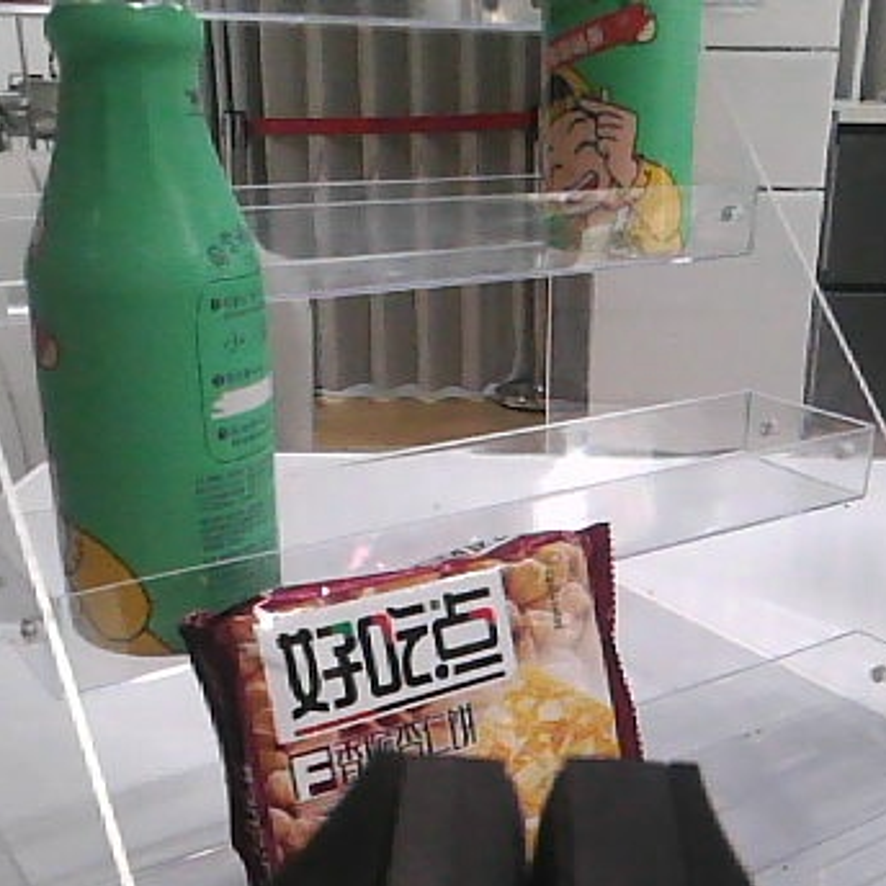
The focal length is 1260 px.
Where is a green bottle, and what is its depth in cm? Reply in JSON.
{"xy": [148, 284], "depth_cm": 34.2}
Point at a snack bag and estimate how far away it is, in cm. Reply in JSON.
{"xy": [477, 650], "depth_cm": 38.2}
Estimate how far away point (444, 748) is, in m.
0.374
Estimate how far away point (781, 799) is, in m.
0.498
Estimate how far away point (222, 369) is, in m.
0.359
